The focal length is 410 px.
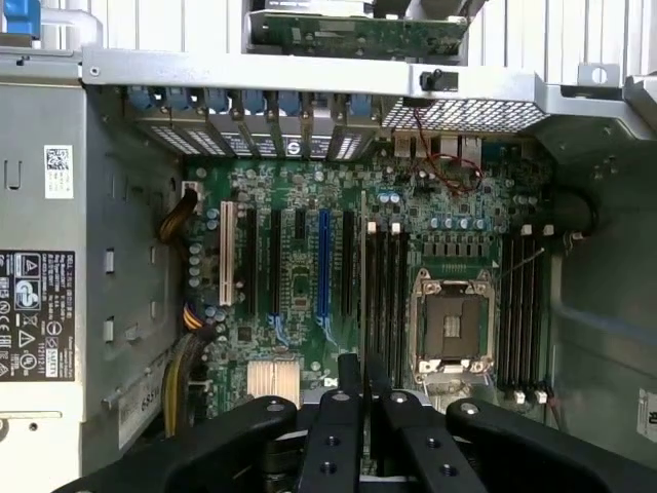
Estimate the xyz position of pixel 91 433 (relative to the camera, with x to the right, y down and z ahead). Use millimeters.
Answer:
(-125, 97, 212)

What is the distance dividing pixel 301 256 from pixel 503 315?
0.190m

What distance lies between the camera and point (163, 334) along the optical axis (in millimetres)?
314

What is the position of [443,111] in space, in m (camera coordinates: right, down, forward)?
(0.073, -0.088, 0.252)

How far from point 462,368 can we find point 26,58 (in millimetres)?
373

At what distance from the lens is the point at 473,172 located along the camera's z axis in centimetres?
35.5

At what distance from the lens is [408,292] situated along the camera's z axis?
358 mm

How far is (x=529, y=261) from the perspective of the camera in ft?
1.182

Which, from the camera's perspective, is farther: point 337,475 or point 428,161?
point 428,161

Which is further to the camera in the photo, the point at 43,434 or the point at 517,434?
the point at 43,434

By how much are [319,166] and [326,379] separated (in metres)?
0.186

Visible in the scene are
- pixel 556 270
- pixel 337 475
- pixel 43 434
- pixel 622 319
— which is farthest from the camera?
pixel 556 270

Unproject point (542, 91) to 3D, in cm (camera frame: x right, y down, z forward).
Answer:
(11.6, -8.6, 21.7)

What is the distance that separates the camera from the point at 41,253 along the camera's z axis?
19.6 centimetres

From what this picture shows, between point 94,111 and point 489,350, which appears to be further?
point 489,350

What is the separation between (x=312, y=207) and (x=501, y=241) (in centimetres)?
17.2

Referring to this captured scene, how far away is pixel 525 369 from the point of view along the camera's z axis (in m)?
0.366

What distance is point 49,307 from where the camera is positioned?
0.648 feet

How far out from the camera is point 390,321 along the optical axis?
1.171 feet

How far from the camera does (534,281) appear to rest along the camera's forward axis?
36.2cm

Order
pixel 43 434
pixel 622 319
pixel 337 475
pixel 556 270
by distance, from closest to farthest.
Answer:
1. pixel 337 475
2. pixel 43 434
3. pixel 622 319
4. pixel 556 270

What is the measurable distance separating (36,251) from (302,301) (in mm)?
202

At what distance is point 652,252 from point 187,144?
0.331m
